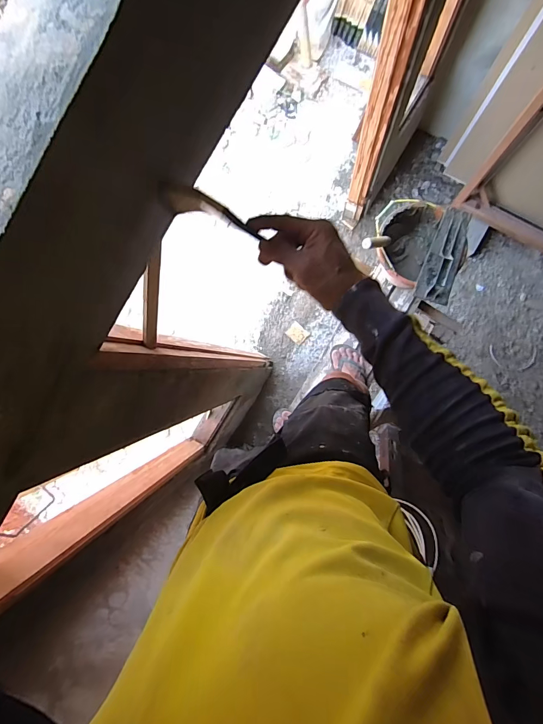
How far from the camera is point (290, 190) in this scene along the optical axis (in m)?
2.56

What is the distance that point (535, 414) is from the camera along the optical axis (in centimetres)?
214.5

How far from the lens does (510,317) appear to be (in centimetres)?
236.4

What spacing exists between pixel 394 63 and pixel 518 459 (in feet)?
4.77

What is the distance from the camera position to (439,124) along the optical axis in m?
2.21

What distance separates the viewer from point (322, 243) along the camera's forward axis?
0.38 metres

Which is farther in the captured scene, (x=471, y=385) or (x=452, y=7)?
(x=452, y=7)

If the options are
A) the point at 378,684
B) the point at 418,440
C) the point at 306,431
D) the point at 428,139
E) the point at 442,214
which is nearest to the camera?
the point at 378,684

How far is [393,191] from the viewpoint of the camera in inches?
96.55

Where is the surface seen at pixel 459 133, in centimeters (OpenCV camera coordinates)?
(110.1, -134.0, 209.6)

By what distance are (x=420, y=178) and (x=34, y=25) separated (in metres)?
2.61

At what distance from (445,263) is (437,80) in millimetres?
1460

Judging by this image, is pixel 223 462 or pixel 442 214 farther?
pixel 442 214

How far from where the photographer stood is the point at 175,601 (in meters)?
0.30

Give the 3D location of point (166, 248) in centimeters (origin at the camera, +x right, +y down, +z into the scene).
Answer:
(-68.9, -74.3, 234.4)

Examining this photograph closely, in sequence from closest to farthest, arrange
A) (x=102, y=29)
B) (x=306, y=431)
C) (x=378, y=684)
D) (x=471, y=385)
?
(x=378, y=684) → (x=102, y=29) → (x=471, y=385) → (x=306, y=431)

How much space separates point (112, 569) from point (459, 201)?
104.11 inches

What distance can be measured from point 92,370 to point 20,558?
0.62 meters

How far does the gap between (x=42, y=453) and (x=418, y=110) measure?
2.37m

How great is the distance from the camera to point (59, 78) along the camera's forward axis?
0.854 ft

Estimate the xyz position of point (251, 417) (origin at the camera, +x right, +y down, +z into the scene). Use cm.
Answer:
(-14.4, 39.3, 252.1)

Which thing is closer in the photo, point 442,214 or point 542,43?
point 442,214

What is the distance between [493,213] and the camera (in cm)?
226.6
